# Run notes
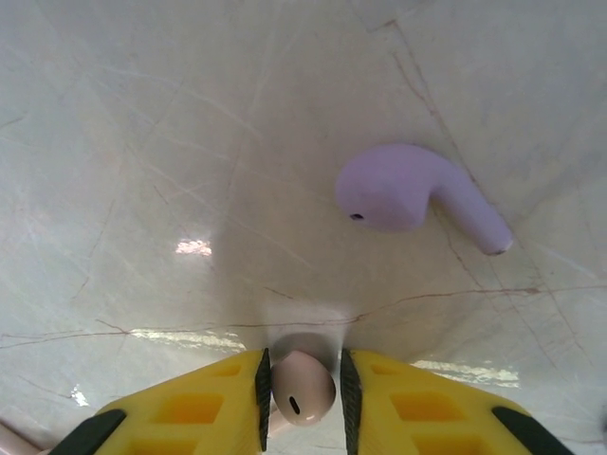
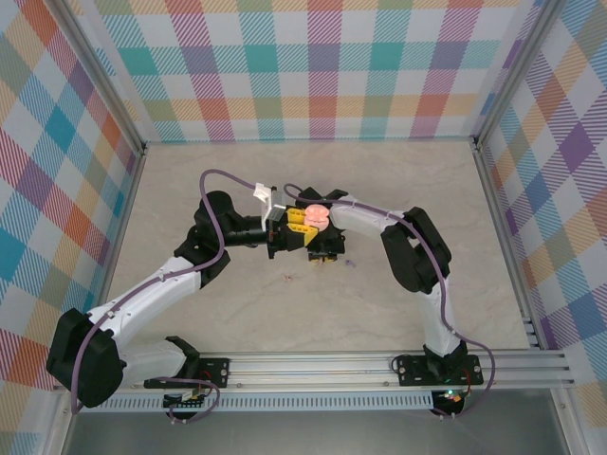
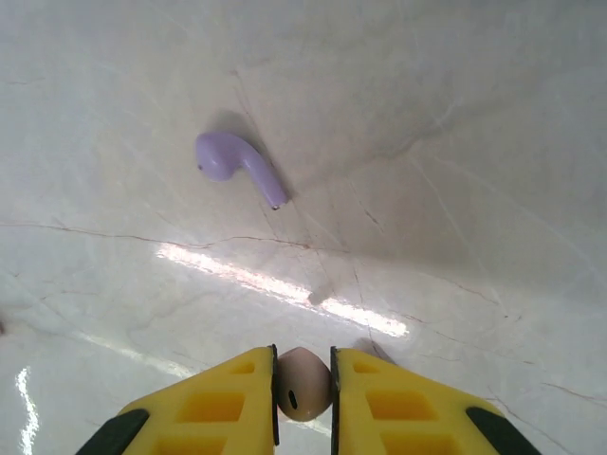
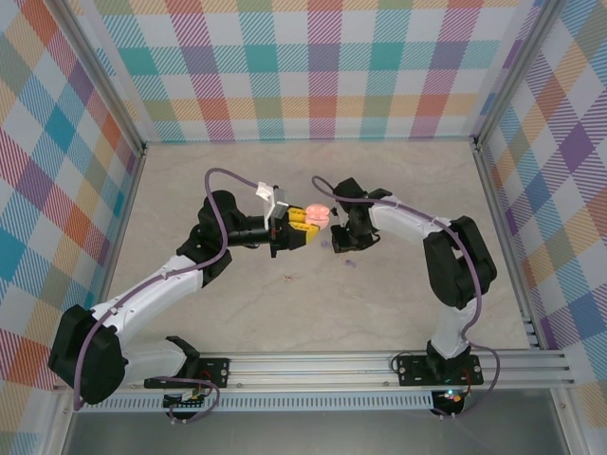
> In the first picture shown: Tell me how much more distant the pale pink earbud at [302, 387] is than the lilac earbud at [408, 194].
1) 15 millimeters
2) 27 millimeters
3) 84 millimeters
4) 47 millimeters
2
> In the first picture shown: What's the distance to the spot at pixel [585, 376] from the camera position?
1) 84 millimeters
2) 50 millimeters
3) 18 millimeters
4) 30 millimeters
1
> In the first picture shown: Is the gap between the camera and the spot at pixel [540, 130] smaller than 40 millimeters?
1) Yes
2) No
2
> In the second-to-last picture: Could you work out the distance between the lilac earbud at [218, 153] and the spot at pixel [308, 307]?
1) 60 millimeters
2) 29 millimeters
1
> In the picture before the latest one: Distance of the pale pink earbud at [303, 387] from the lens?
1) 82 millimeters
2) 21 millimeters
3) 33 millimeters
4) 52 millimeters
1
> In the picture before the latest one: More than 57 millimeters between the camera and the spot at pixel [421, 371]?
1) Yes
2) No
1
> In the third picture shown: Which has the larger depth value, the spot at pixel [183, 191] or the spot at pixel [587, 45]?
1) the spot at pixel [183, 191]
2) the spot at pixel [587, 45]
1
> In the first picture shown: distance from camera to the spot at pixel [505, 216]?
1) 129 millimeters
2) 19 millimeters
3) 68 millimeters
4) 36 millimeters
3
